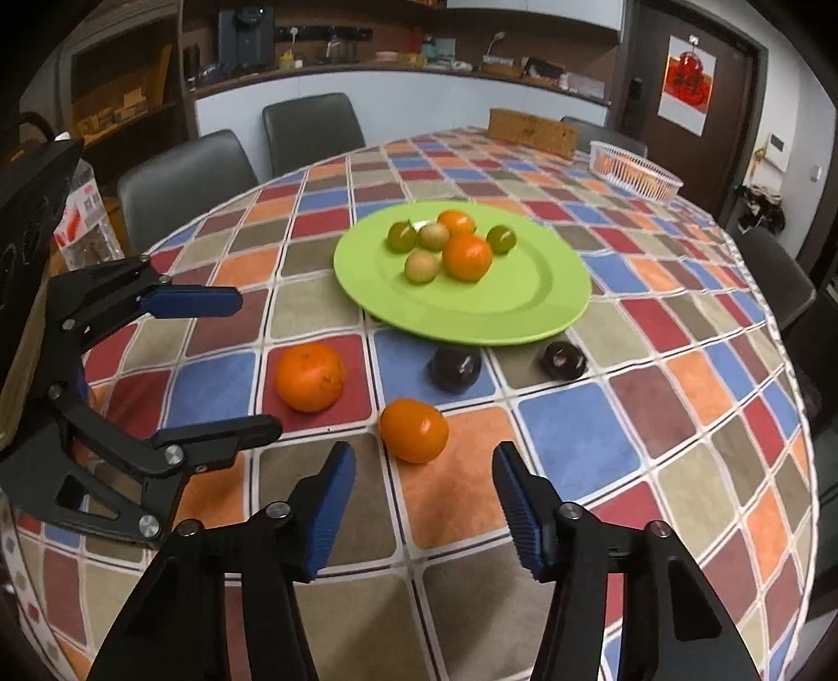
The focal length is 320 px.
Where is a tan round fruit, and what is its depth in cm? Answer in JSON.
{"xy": [420, 265], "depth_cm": 23.1}
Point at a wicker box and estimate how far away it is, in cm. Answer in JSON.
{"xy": [551, 135], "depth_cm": 65.0}
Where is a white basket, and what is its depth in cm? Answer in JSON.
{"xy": [612, 164], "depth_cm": 54.7}
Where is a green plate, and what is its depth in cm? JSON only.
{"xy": [533, 292], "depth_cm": 24.6}
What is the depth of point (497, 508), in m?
0.143
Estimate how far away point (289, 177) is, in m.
0.459
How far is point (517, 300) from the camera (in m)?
0.238
